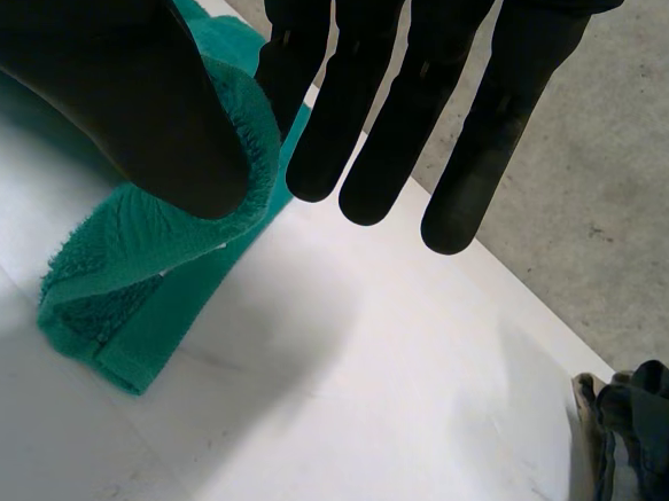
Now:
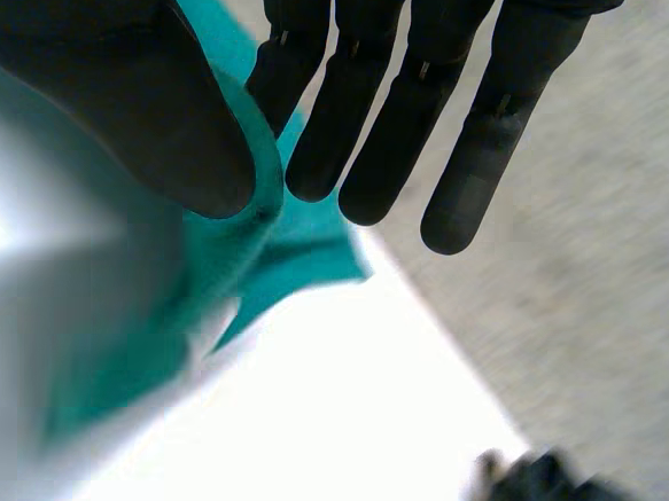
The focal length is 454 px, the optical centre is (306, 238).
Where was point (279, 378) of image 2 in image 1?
[378, 312]
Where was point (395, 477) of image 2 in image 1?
[499, 395]
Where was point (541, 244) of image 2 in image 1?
[602, 170]
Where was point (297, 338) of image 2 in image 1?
[385, 280]
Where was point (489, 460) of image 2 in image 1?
[585, 382]
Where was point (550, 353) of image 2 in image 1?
[628, 279]
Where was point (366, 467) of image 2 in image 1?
[472, 386]
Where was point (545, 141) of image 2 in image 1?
[592, 65]
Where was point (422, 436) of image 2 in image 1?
[516, 362]
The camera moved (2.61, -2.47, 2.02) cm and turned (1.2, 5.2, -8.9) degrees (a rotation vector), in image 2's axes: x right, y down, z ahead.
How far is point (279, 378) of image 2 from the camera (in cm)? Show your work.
In image 1: (378, 312)
Lens distortion: small
Without the rotation = (378, 312) rotated by (-1.2, -5.2, 8.9) degrees = (324, 328)
Parallax in y = 328 - 378 = -50 px
Pixels from centre = 328 - 238 = 90 px
Depth = (focal length × move down - pixels from centre × move ahead) / parallax = (454 × (-2.47) - 90 × 2.02) / (-50) = (-1121.38 - 181.8) / (-50) = -1303.18 / (-50) = 26.1 cm
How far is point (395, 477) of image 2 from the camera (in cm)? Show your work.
In image 1: (499, 395)
Lens distortion: small
Without the rotation = (499, 395) rotated by (-1.2, -5.2, 8.9) degrees = (427, 425)
Parallax in y = 425 - 477 = -52 px
Pixels from centre = 425 - 238 = 187 px
Depth = (focal length × move down - pixels from centre × move ahead) / parallax = (454 × (-2.47) - 187 × 2.02) / (-52) = (-1121.38 - 377.74) / (-52) = -1499.12 / (-52) = 28.8 cm
